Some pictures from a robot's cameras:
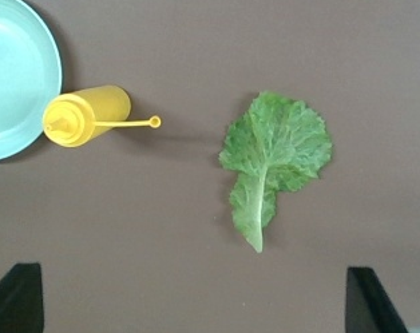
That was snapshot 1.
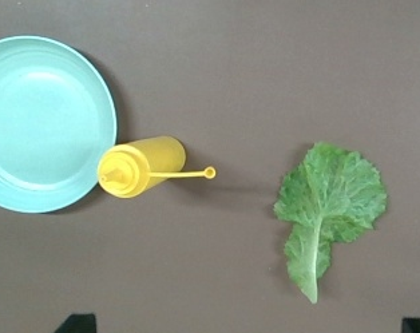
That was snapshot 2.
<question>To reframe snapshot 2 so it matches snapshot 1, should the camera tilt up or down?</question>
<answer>down</answer>
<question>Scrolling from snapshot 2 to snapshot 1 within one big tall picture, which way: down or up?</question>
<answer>down</answer>
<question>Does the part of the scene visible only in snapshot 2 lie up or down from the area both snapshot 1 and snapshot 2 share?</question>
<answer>up</answer>
